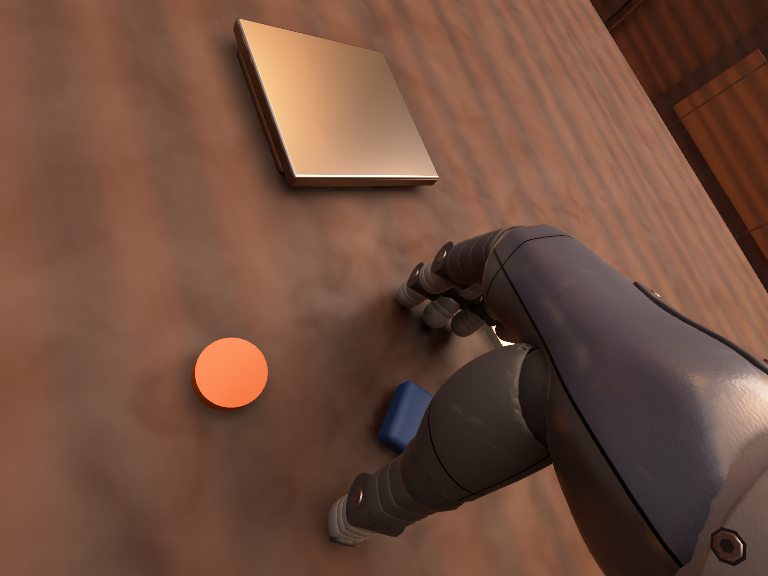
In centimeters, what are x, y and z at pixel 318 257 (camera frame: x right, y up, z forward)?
(-3.2, 1.5, 20.8)

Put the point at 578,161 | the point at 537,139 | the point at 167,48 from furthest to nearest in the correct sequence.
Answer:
the point at 578,161 → the point at 537,139 → the point at 167,48

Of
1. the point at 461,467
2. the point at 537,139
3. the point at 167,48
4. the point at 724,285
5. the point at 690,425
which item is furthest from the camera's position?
the point at 724,285

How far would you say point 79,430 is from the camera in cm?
13.3

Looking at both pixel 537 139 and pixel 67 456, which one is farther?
pixel 537 139

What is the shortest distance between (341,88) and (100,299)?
170mm

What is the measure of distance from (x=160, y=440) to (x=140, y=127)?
13.2 centimetres

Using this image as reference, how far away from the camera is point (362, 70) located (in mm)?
262

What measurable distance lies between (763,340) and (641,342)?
59.2cm

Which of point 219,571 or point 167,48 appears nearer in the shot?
point 219,571

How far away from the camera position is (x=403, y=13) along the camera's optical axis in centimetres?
35.0

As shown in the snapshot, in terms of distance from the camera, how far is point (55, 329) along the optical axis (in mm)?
140

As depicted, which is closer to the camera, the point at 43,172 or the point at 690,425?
the point at 690,425

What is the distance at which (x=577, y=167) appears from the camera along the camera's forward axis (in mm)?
415

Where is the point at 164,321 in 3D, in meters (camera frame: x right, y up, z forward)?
(-0.082, -0.013, 0.159)

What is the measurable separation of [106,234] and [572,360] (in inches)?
6.48

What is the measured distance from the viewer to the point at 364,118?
24.5 centimetres

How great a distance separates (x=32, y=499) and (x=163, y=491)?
0.111 ft

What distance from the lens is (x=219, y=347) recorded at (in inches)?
6.21

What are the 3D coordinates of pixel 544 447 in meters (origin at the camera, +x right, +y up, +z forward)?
(0.035, -0.035, 0.093)

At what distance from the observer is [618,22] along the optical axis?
1493 mm

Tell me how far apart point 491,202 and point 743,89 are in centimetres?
148.0

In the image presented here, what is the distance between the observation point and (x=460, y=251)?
16.7 cm
